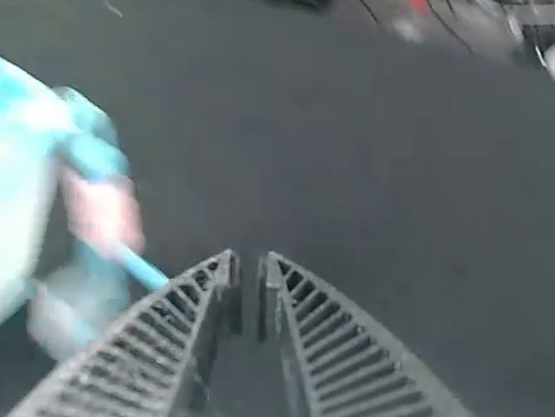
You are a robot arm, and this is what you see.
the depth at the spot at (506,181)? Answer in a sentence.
From the lens, the spot at (506,181) is about 38.2 cm away.
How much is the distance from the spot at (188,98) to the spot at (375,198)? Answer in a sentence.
Measured point to point, the spot at (188,98) and the spot at (375,198) are 15.2 cm apart.
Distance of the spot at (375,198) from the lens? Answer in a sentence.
The estimated depth of the spot at (375,198) from the camera is 37.4 cm.
